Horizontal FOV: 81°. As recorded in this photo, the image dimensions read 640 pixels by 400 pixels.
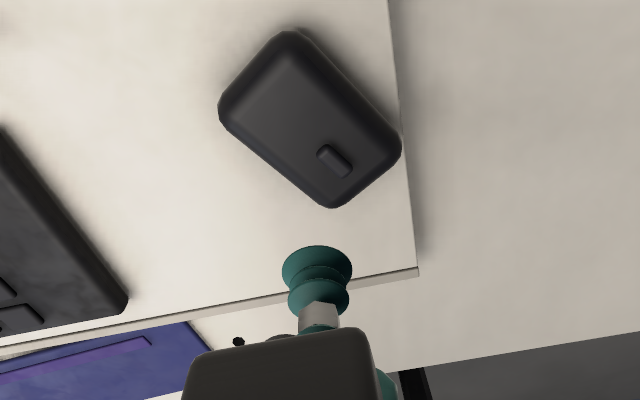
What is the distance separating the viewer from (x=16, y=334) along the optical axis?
1.110 ft

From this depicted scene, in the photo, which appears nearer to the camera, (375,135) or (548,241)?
(375,135)

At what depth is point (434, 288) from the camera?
397mm

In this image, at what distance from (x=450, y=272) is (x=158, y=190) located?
0.286 metres

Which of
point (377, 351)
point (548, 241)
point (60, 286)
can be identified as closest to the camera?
point (60, 286)

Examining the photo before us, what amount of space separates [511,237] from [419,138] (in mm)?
149

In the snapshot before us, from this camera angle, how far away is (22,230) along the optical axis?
27.2 centimetres

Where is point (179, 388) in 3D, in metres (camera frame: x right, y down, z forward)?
(-0.176, 0.236, 0.472)

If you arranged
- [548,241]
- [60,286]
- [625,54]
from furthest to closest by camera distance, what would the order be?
[548,241] > [60,286] > [625,54]

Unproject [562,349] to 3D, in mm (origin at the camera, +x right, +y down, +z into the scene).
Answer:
(1139, 702, 1772)

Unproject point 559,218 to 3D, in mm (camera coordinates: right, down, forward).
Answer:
(222, 17, 350)

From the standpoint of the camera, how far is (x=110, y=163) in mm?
269

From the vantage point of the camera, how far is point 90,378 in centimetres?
45.2

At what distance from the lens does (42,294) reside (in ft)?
1.016

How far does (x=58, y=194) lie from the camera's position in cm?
28.2

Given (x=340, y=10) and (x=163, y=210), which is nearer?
(x=340, y=10)

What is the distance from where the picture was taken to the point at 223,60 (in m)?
0.232

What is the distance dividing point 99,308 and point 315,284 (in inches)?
11.24

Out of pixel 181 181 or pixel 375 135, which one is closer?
pixel 375 135

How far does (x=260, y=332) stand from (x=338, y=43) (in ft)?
1.065

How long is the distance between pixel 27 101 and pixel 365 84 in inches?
8.55

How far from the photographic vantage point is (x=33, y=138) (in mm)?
256

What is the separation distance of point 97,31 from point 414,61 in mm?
201
